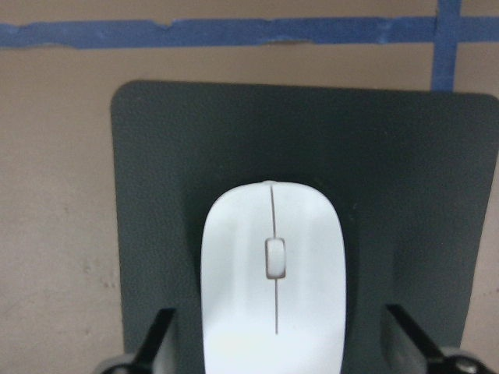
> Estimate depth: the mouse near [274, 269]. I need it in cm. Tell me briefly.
14.0 cm from the camera.
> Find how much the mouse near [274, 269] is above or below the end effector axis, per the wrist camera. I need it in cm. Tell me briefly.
Jog 2.8 cm up.
